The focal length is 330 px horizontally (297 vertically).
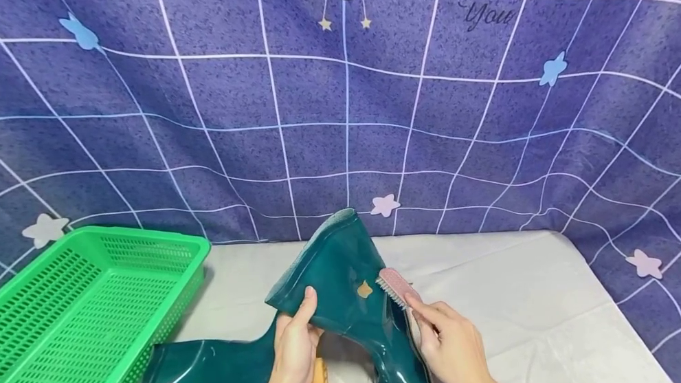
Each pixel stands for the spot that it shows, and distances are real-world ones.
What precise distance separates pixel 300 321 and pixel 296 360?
0.146 ft

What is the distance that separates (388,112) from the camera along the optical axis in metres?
0.512

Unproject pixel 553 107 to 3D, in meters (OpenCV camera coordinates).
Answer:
(0.341, -0.150, 0.487)

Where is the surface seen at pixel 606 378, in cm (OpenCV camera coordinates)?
(43.2, 34.0, 46.8)

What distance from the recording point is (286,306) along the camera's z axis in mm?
409

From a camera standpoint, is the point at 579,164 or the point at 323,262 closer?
the point at 323,262

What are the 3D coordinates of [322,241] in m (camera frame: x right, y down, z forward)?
(-0.022, 0.073, 0.442)

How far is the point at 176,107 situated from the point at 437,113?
36.7cm

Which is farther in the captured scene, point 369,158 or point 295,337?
point 369,158

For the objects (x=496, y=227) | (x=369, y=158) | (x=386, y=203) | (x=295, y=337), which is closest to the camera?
(x=295, y=337)

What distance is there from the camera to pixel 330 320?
0.438 meters

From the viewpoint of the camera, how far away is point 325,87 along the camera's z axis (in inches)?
19.41

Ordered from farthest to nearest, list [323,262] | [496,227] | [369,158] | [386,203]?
1. [496,227]
2. [386,203]
3. [369,158]
4. [323,262]

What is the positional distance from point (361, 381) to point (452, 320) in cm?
21.1

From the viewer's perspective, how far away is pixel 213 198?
665 millimetres

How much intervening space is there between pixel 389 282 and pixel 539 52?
41.2 centimetres

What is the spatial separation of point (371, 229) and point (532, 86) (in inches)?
17.17

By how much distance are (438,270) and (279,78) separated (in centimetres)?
48.7

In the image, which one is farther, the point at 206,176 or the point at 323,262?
the point at 206,176

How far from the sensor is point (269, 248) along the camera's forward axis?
73.9 cm

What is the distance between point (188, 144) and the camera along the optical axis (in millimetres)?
562

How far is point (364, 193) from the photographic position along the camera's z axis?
642 mm

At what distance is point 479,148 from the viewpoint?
1.698 feet
